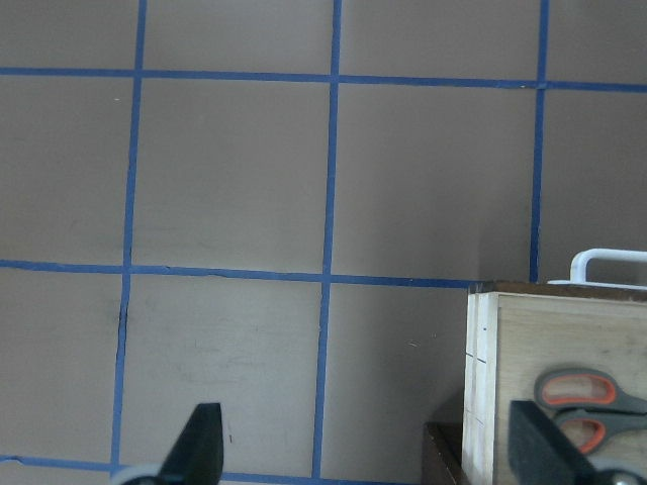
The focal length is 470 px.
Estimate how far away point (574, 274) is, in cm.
40.1
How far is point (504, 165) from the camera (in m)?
0.549
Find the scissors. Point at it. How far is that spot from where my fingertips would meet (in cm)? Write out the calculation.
Where the fingertips would meet: at (362, 411), depth ≈ 16.0 cm
Scissors: at (593, 409), depth ≈ 41.3 cm
Forward = object depth - fingertip depth = 41.3 - 16.0 = 25.3 cm
Right of the fingertips ≈ 22.4 cm
Down from the fingertips ≈ 9.1 cm
Straight-line distance = √(forward² + right² + down²) = √(25.3² + 22.4² + 9.1²) = 35.0 cm
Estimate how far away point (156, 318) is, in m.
0.559
